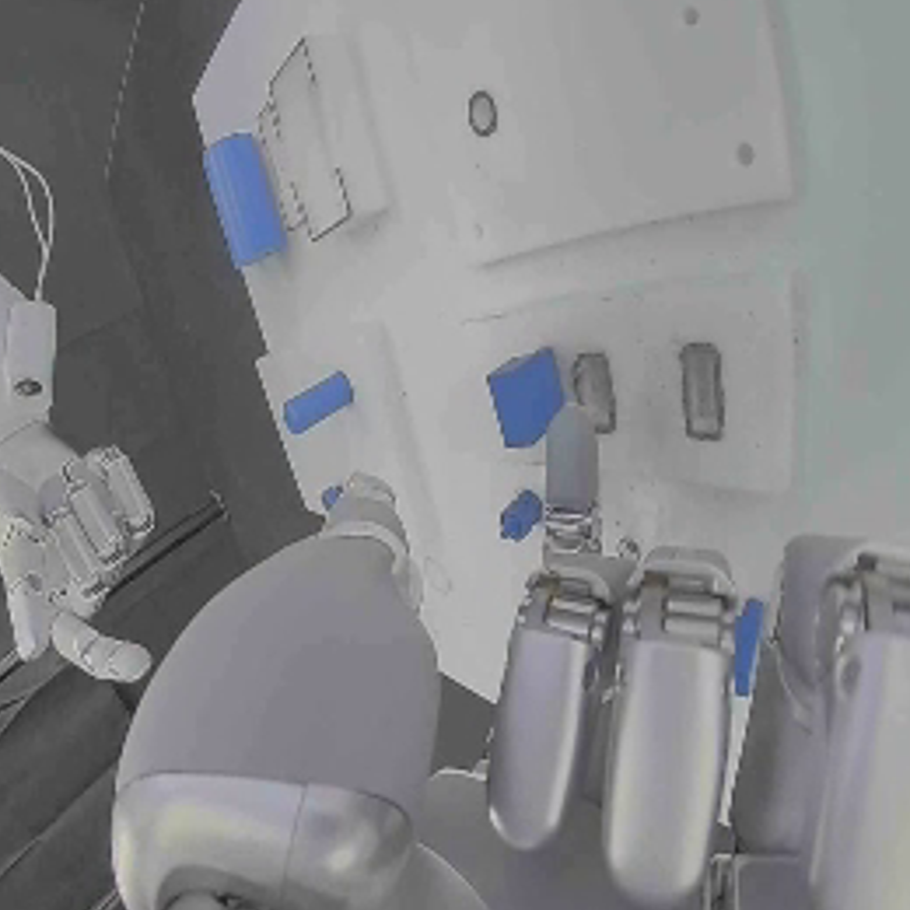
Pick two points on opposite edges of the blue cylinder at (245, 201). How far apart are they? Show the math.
Physical span ≈ 5.6 cm
Edge pixels: (226, 136), (262, 257)
Span in the image = √((262 − 226)² + (257 − 136)²) = 126 px
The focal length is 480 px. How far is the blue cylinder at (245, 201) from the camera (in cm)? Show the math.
Distance from the camera = focal length × physical span / span in the image = 480 × 5.6 / 126 = 21.3 cm
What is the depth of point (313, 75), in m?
0.149
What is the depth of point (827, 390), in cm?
9.6
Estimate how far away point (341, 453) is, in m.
0.278
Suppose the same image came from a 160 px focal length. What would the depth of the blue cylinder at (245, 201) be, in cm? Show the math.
Distance from the camera = focal length × physical span / span in the image = 160 × 5.6 / 126 = 7.1 cm
